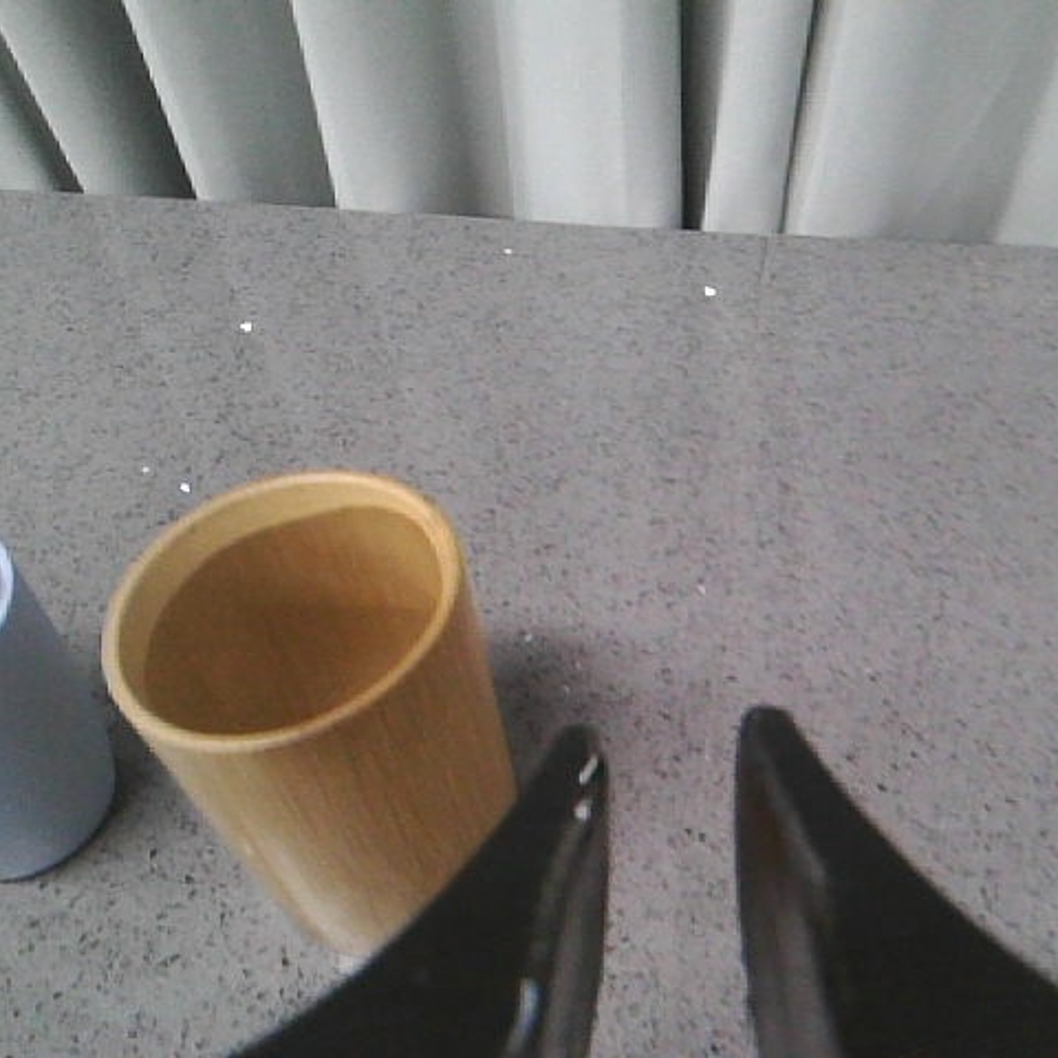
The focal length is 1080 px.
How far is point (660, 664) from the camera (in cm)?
39.2
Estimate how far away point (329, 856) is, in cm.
26.6
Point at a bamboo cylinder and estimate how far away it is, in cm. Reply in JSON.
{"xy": [316, 684], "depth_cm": 31.5}
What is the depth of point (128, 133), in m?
0.59
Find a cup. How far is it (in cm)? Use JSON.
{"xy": [20, 719], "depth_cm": 29.3}
